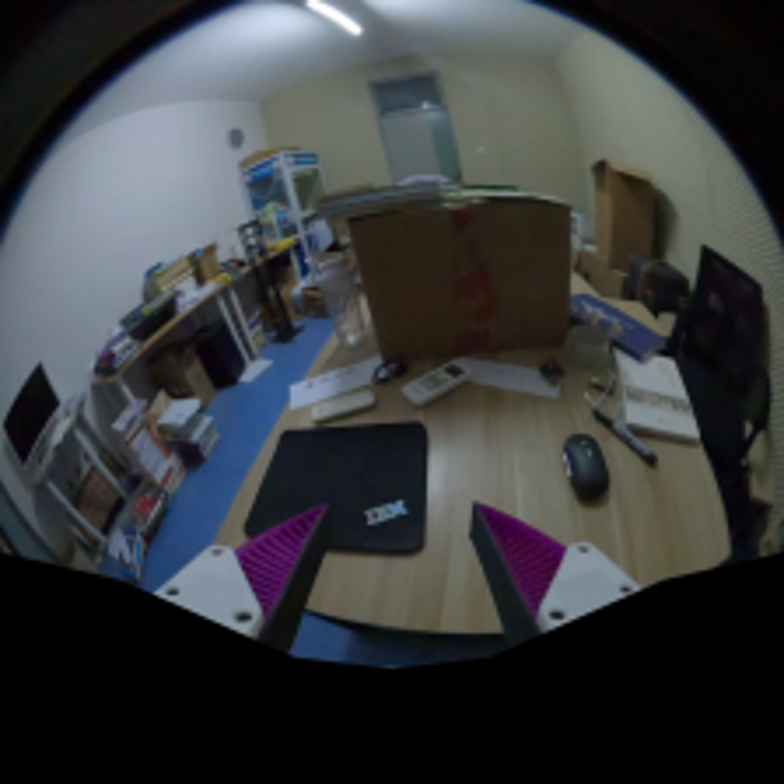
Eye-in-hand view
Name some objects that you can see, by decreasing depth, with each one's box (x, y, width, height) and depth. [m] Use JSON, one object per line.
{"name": "cardboard box", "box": [192, 245, 28, 42], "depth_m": 1.985}
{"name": "cardboard box", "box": [144, 256, 48, 45], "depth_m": 1.750}
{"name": "cardboard box", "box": [147, 343, 70, 63], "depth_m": 1.702}
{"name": "cardboard box", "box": [578, 252, 48, 46], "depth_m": 1.651}
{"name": "clear plastic cup", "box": [312, 252, 52, 94], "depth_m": 0.624}
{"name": "white paper sheet", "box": [290, 357, 92, 53], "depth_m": 0.621}
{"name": "white paper sheet", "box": [458, 357, 102, 42], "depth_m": 0.565}
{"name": "white remote control", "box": [312, 388, 62, 36], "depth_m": 0.547}
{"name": "white remote control", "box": [402, 360, 67, 46], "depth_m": 0.539}
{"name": "blue book", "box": [570, 294, 95, 66], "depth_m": 0.518}
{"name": "cardboard box", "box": [350, 196, 220, 164], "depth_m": 0.510}
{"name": "black mouse pad", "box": [245, 424, 182, 129], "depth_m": 0.413}
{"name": "black pen", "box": [592, 410, 66, 56], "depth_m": 0.390}
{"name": "black computer mouse", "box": [564, 434, 45, 66], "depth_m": 0.324}

